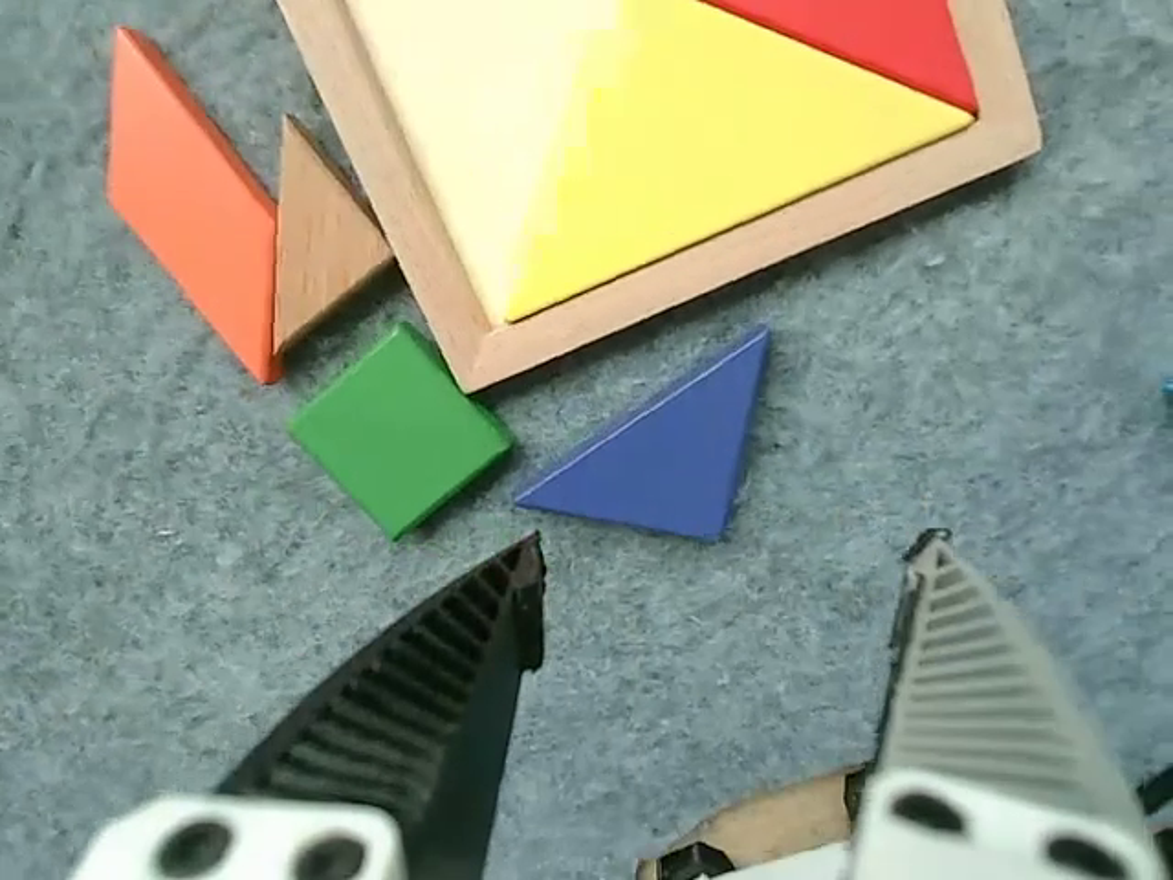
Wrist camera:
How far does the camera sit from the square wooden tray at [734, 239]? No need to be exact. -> Looks like 16 cm.
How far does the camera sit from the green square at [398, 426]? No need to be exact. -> Looks like 18 cm.
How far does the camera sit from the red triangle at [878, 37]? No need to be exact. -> Looks like 15 cm.
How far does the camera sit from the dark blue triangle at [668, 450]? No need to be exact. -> Looks like 17 cm.
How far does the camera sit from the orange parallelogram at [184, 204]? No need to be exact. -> Looks like 17 cm.
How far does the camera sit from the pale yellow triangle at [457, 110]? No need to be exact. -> Looks like 16 cm.
